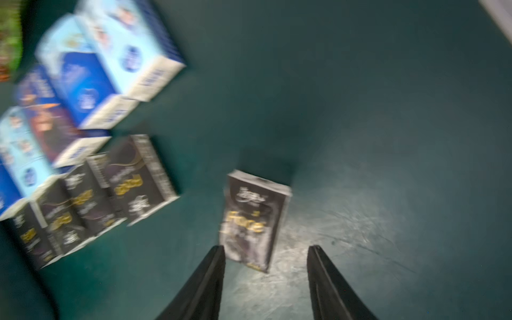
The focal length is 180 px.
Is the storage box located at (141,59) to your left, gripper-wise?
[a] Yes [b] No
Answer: [a] Yes
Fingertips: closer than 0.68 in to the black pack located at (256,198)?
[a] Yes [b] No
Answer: [b] No
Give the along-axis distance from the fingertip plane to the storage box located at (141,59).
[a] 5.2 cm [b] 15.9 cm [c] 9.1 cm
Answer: [c] 9.1 cm
